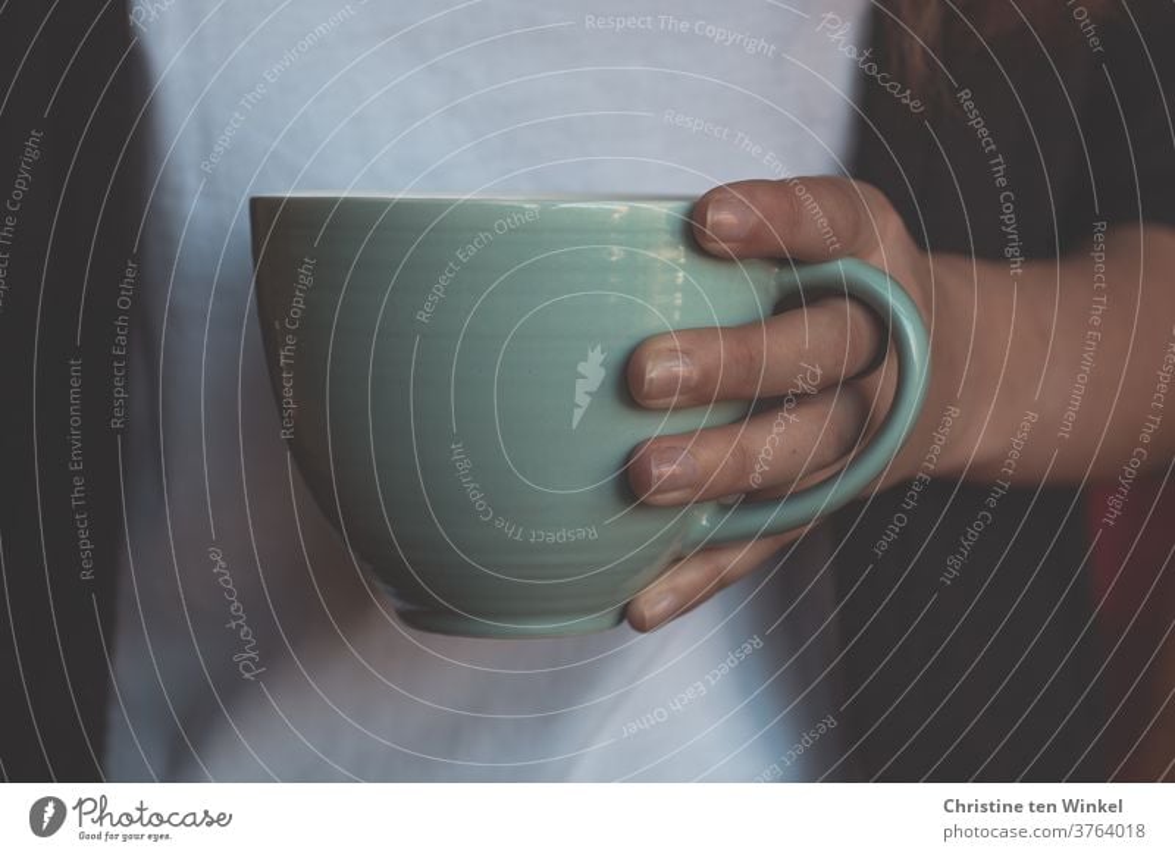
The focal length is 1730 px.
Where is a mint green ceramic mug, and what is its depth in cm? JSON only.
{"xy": [516, 394], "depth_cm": 40.1}
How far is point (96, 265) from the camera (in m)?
0.586
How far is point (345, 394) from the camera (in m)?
0.411
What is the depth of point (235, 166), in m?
0.594
